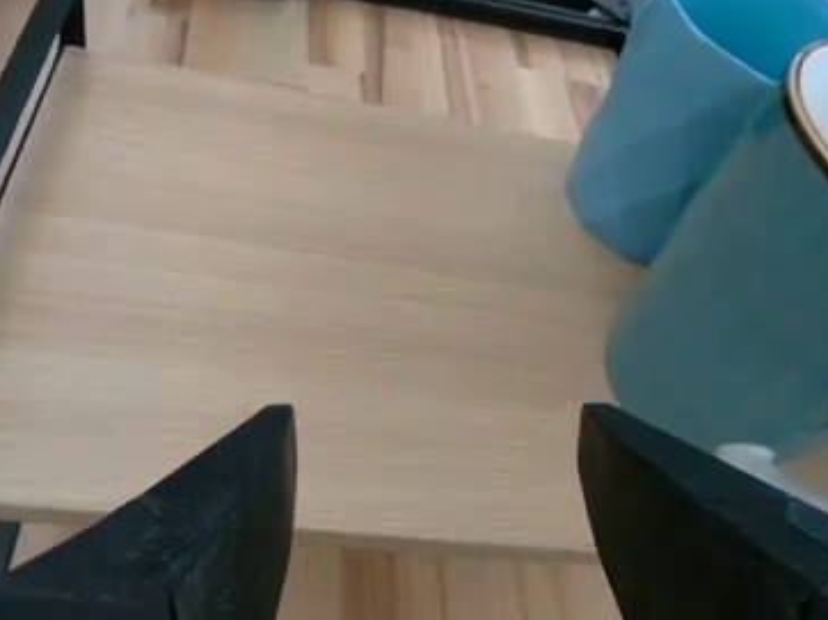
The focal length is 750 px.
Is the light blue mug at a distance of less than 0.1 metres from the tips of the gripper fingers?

no

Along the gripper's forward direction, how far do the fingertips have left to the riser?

0.158 metres

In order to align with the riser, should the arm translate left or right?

left

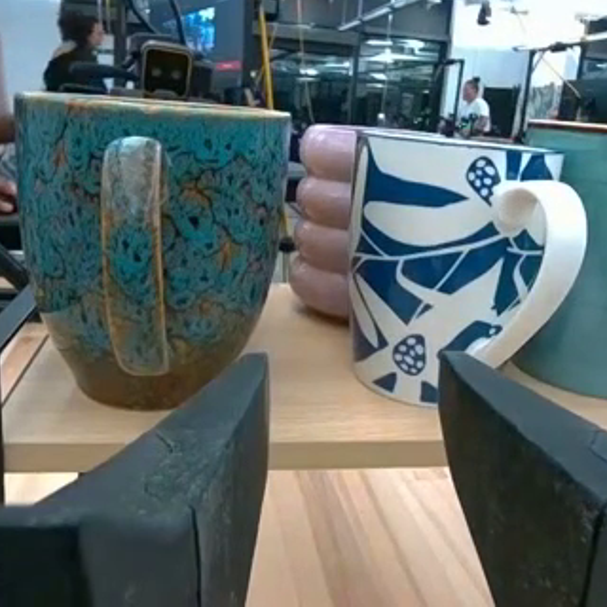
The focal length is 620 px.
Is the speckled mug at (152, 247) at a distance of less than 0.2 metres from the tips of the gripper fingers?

yes

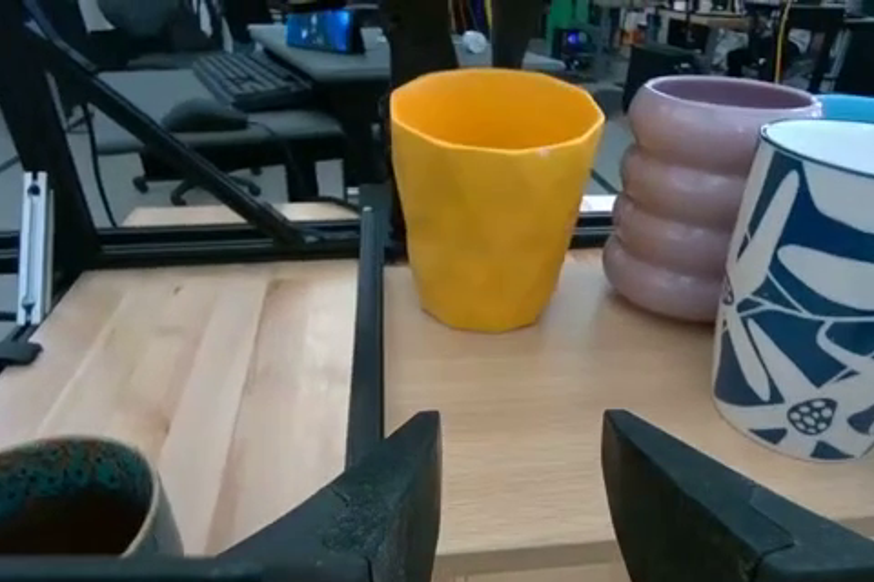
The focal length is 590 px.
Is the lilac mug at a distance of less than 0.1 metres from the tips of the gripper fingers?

no

